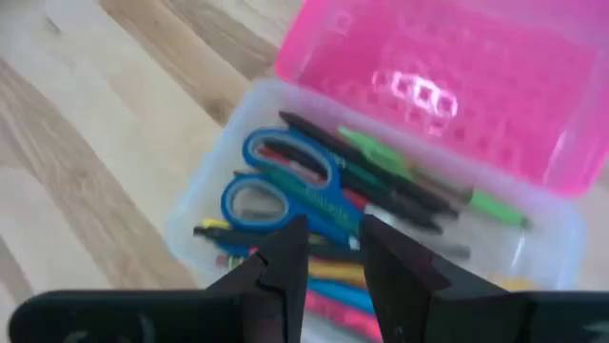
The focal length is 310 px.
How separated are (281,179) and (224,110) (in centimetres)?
8.5

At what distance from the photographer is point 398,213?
208 mm

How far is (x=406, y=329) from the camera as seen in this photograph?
0.228ft

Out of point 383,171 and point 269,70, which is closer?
point 383,171

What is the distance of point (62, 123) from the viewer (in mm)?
261

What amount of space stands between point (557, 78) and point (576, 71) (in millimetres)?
15

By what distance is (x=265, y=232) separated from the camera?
0.20 m

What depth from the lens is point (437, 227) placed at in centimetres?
20.6

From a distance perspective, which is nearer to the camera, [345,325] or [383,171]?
[345,325]

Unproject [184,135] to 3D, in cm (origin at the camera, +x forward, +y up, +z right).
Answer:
(24.7, 3.0, -9.7)

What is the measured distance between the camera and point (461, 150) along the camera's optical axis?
0.721 ft

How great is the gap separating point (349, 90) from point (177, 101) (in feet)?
0.47

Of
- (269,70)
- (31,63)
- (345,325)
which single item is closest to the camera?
(345,325)

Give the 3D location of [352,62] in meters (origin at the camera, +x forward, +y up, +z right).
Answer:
(0.253, 0.091, 0.039)

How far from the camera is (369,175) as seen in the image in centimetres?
21.4

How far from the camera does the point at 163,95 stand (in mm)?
260

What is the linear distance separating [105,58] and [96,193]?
12.9 cm
